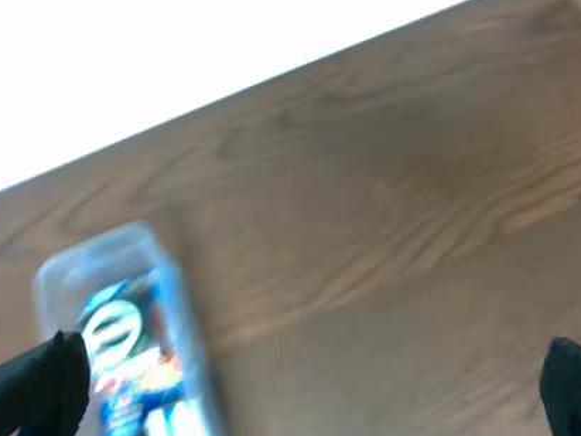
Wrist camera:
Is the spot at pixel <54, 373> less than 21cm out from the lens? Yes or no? Yes.
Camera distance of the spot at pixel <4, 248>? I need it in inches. 26.0in.
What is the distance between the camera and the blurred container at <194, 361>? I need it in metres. 0.524m.
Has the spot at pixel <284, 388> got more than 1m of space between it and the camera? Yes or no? No.
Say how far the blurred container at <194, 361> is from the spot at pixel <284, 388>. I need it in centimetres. 10.6cm.
